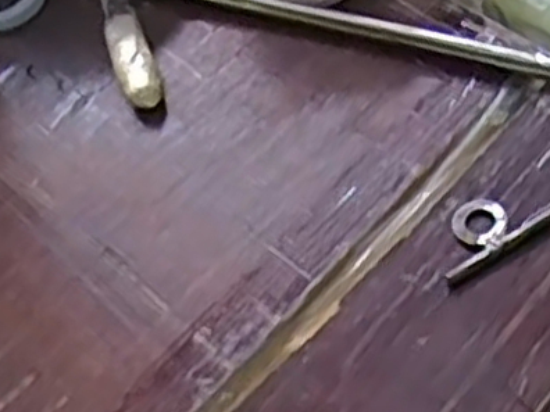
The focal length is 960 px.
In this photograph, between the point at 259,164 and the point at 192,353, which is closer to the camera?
the point at 192,353

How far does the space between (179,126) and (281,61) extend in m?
0.076

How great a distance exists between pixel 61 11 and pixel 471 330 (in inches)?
14.20

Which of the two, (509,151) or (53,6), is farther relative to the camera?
(53,6)

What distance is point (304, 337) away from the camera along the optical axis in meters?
0.501

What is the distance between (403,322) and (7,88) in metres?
0.304

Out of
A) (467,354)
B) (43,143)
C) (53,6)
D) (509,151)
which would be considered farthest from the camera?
(53,6)

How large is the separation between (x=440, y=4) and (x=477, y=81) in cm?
7.2

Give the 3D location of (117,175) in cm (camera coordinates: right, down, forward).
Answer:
(-9.1, -1.8, 57.5)

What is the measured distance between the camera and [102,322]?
52.2cm

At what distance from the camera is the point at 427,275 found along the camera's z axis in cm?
50.5

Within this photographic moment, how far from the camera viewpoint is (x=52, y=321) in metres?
0.528

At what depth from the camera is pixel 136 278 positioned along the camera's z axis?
0.534m

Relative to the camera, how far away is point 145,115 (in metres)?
0.599

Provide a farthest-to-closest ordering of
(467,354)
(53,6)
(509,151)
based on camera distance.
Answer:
1. (53,6)
2. (509,151)
3. (467,354)

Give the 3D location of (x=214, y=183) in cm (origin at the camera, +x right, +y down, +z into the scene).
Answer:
(-3.4, -1.3, 56.0)

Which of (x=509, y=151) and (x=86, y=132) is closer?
(x=509, y=151)

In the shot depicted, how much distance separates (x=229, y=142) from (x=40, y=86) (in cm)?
13.6

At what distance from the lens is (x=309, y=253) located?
526 mm

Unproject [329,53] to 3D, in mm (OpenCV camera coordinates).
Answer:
(34, -96, 602)

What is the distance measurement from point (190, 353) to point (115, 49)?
0.220 m

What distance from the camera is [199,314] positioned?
51.6 cm

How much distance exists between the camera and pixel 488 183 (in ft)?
1.738
